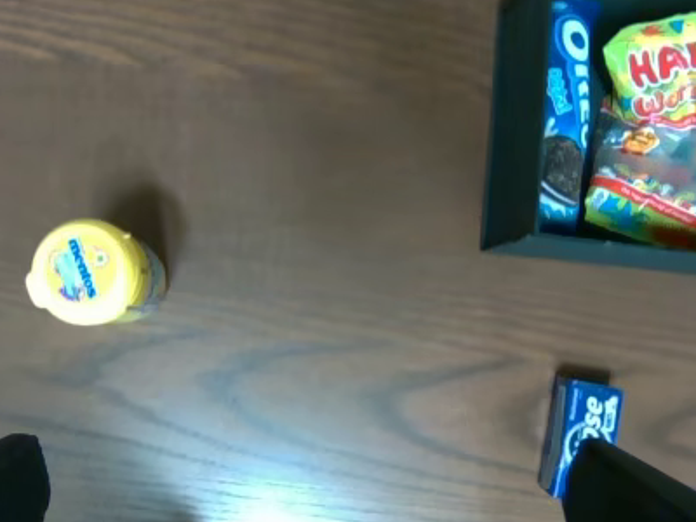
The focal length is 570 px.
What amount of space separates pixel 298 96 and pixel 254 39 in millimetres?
53

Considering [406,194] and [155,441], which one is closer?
[155,441]

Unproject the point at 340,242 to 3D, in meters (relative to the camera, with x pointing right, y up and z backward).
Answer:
(-0.006, 0.013, -0.394)

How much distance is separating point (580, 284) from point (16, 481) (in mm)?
390

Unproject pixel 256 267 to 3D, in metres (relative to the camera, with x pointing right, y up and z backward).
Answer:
(-0.063, -0.004, -0.385)

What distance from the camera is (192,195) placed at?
38.5 cm

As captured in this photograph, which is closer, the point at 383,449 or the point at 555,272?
the point at 383,449

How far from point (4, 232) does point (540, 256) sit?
1.203 feet

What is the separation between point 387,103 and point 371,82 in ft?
0.06

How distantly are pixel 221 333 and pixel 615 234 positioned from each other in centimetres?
27.4

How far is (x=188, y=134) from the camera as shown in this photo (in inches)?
15.31

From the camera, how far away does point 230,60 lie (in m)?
0.40

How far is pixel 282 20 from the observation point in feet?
1.33

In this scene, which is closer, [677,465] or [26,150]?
[26,150]

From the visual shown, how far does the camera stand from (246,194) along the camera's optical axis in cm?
38.9

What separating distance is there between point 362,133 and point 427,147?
47mm

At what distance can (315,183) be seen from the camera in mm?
396

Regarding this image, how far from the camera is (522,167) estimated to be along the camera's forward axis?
355 millimetres

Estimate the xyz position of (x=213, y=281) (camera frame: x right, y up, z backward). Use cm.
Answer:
(-9.3, -1.4, -38.1)

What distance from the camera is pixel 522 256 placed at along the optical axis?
1.327 ft

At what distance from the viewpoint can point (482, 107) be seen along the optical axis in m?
0.41
